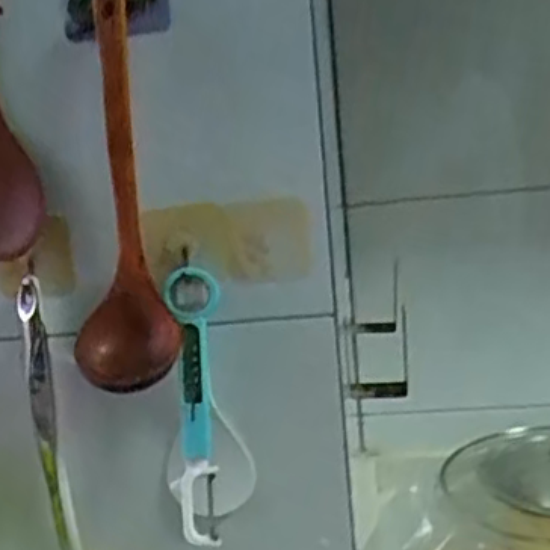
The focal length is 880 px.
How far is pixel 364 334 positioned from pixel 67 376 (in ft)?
1.401

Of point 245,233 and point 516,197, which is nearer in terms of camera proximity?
point 245,233

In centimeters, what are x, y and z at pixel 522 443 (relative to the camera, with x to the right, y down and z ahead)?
(32.5, 22.2, 117.1)

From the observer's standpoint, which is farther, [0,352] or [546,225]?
[546,225]

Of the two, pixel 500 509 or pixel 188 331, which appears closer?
pixel 188 331

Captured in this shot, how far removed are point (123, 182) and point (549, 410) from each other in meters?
0.791

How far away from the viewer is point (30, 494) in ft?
2.300

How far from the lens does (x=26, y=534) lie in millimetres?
710

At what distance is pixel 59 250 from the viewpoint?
649mm

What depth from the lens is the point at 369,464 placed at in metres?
1.250

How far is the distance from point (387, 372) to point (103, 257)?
47.3 centimetres

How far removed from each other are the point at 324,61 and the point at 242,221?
656 mm

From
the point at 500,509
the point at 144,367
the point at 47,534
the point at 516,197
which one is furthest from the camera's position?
the point at 516,197

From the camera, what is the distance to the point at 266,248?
642 mm

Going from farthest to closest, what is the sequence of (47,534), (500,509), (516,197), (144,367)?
(516,197) → (500,509) → (47,534) → (144,367)

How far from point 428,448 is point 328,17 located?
0.675 metres

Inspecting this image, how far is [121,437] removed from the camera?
0.696 metres

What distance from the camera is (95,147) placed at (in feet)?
2.089

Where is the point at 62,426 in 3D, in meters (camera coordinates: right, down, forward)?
(-0.169, 0.120, 0.683)

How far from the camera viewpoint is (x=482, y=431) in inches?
47.76

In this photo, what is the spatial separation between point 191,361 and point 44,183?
0.177 metres

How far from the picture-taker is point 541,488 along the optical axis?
1077 mm

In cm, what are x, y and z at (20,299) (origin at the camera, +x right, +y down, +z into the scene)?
(-19.2, 1.8, 65.1)
